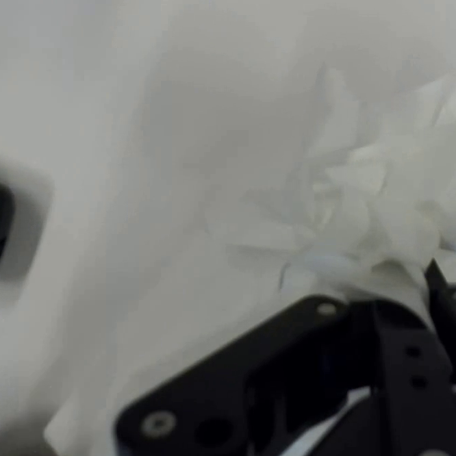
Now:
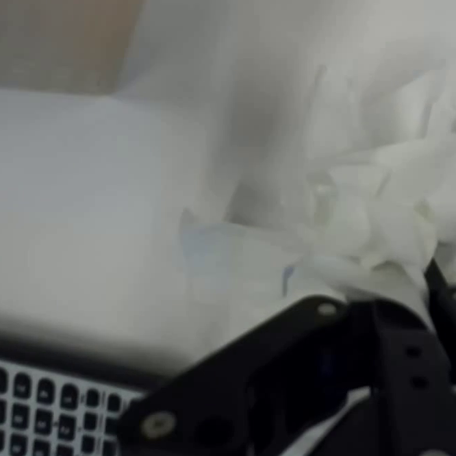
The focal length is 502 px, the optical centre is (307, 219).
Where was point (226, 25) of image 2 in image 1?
out of view
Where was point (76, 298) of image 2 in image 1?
out of view
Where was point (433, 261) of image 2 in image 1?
moved
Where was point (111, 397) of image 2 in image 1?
out of view
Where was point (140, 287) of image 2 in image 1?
out of view
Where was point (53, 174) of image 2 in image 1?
out of view
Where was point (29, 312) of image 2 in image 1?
out of view
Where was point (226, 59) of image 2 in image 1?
out of view
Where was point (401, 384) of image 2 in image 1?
on the gripper
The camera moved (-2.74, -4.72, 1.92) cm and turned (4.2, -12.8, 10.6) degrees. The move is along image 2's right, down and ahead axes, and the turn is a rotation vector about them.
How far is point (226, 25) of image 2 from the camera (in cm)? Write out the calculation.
Match in image 1: out of view, so can't triangulate
Depth by eye ≈ 17.9 cm
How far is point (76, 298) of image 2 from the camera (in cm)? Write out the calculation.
Match in image 1: out of view, so can't triangulate
Depth by eye ≈ 20.7 cm
